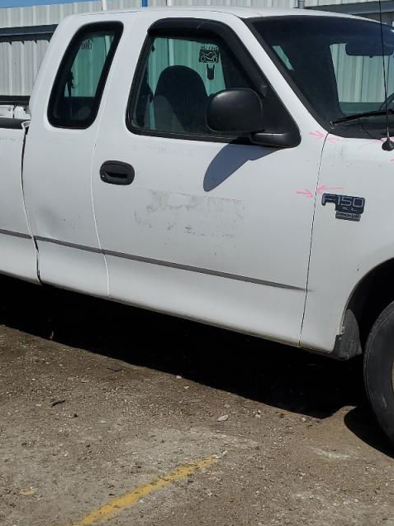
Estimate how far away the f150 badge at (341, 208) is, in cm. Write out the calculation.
Edges: (320, 203), (364, 209)
Physical size ≈ 20.1 cm
Apparent size = sqrt((364 - 320)^2 + (209 - 203)^2) = 44 px
Focal length ≈ 890 px
Depth = focal length * physical size / apparent size = 890 * 20.1 / 44 = 406.6 cm
